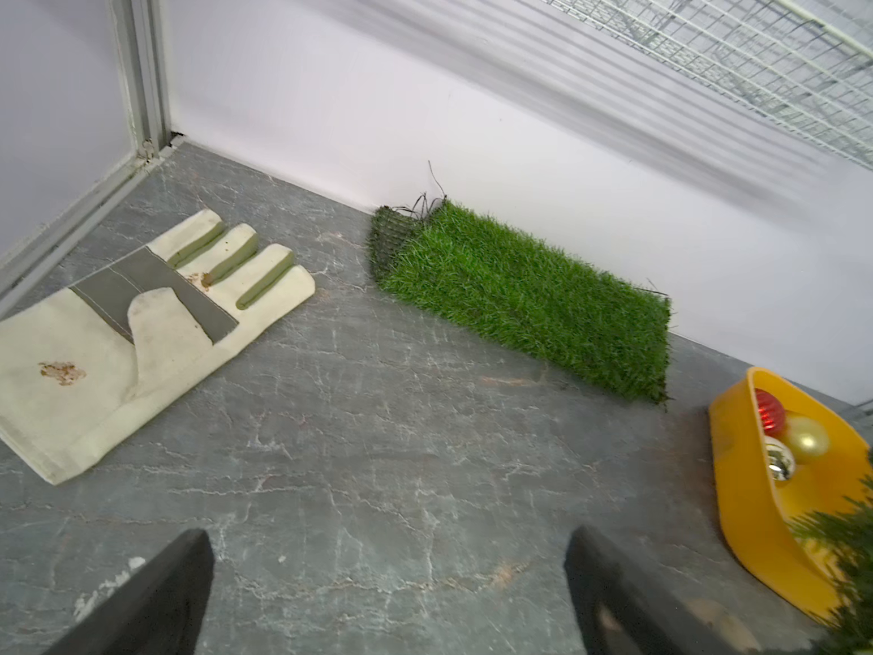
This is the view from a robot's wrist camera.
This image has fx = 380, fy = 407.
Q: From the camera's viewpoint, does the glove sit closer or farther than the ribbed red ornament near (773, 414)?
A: closer
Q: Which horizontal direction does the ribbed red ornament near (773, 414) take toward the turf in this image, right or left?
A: left
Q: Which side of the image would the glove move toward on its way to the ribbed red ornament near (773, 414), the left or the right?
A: right
